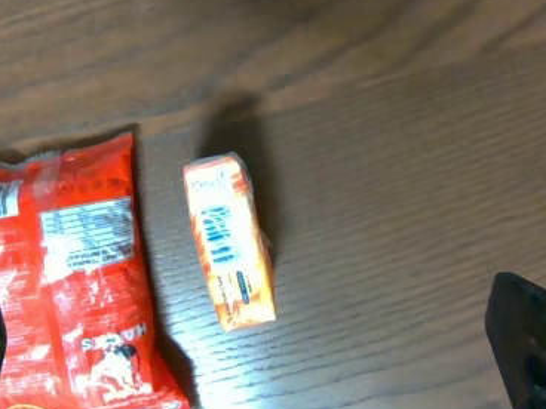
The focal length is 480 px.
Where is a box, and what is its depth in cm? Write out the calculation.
Location: (230, 240)
Opposite edges: (210, 157), (250, 325)
Size in pixels = √((250 - 210)² + (325 - 157)²) = 173 px
Real size ≈ 7.6 cm
Distance from the camera = focal length · real size / size in pixels = 480 · 7.6 / 173 = 21.1 cm
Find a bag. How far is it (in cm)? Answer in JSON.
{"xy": [60, 285], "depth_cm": 23.4}
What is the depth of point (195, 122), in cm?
26.0
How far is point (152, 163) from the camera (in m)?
0.26
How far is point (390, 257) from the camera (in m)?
0.26
